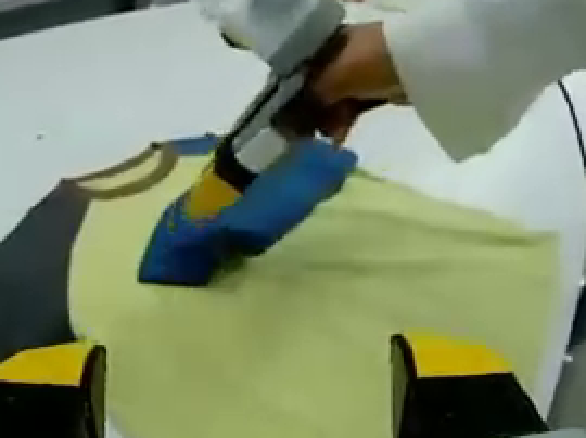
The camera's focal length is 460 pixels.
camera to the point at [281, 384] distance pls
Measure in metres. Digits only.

0.275

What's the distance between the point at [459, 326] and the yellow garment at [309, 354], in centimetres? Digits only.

11.4

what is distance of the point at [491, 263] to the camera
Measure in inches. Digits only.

14.9

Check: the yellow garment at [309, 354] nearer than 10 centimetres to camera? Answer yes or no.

No.

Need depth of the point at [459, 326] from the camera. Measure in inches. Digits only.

12.6

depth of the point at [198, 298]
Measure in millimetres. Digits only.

326

